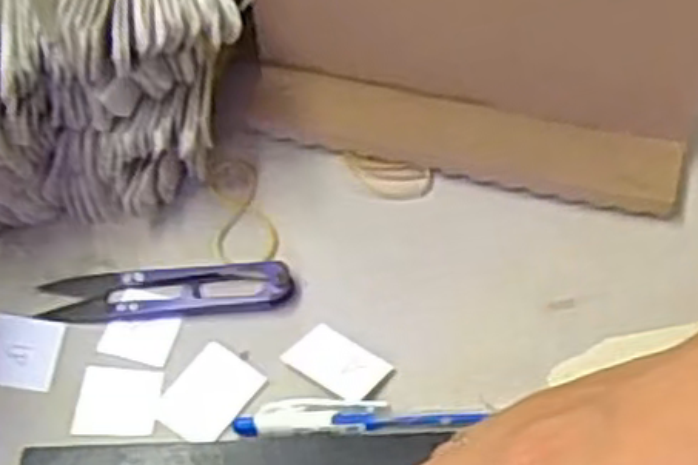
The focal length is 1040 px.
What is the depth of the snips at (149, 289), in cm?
41.2
